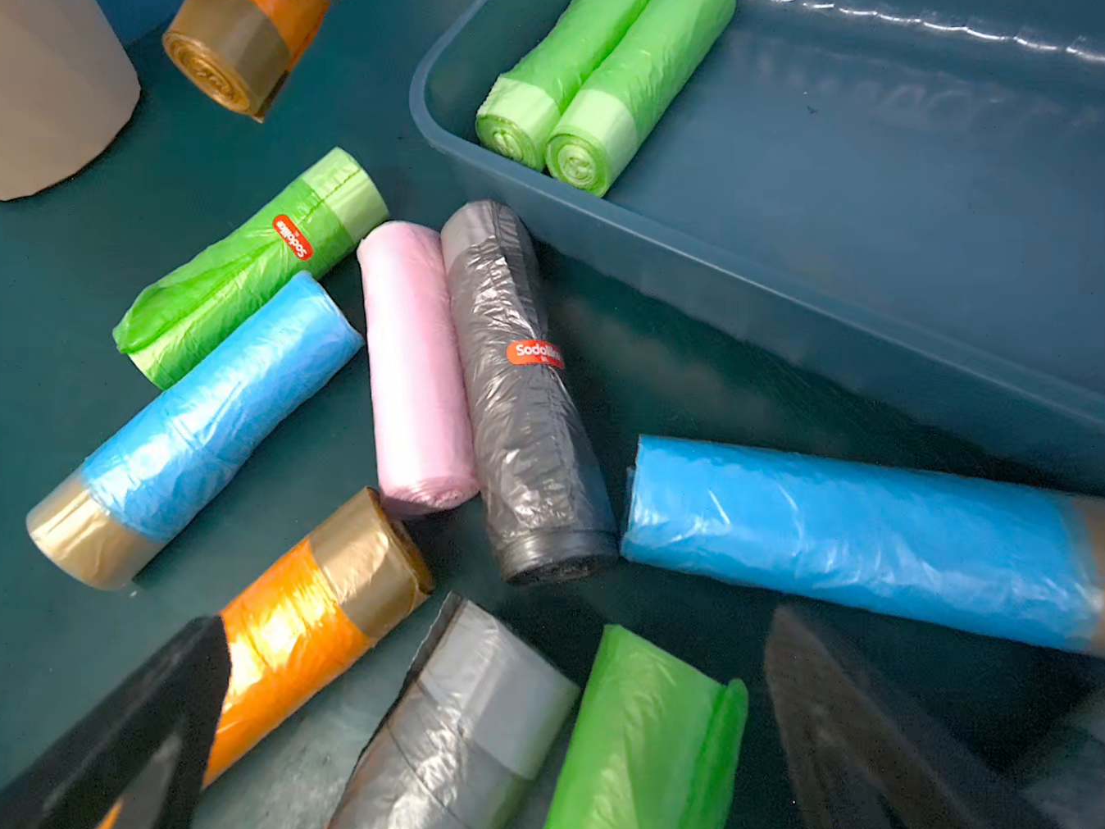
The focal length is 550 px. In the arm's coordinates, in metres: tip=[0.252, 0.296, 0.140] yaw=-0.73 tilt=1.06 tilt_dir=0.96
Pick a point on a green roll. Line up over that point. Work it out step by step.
Green roll: at (640, 753)
Going straight down, the gripper lands at: (550, 697)
Gap right in the picture: about 0.025 m
Gap up in the picture: about -0.013 m
Picture right, in the arm's axes = (cos(yaw), sin(yaw)) = (cos(-0.73), sin(-0.73)) = (0.745, -0.667)
Picture up, in the arm's axes = (-sin(yaw), cos(yaw)) = (0.667, 0.745)
Move = gap right * picture right + gap up * picture up = 0.025 * (0.745, -0.667) + (-0.013) * (0.667, 0.745) = (0.010, -0.026) m
Goal = tip + move = (0.252, 0.296) + (0.010, -0.026) = (0.262, 0.270) m
Distance to move = sqrt(0.010^2 + (-0.026)^2) = 0.028 m
Lined up before the move (within 0.02 m)? 0.028 >= 0.02, so no
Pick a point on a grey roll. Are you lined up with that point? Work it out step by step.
Grey roll: at (456, 745)
Going straight down, the gripper lands at: (550, 697)
Gap right in the picture: about -0.028 m
Gap up in the picture: about -0.012 m
Picture right, in the arm's axes = (cos(yaw), sin(yaw)) = (cos(-0.73), sin(-0.73)) = (0.745, -0.667)
Picture up, in the arm's axes = (-sin(yaw), cos(yaw)) = (0.667, 0.745)
Move = gap right * picture right + gap up * picture up = -0.028 * (0.745, -0.667) + (-0.012) * (0.667, 0.745) = (-0.029, 0.010) m
Goal = tip + move = (0.252, 0.296) + (-0.029, 0.010) = (0.223, 0.306) m
Distance to move = sqrt((-0.029)^2 + 0.010^2) = 0.031 m
Lined up (within 0.02 m)? 0.031 >= 0.02, so no
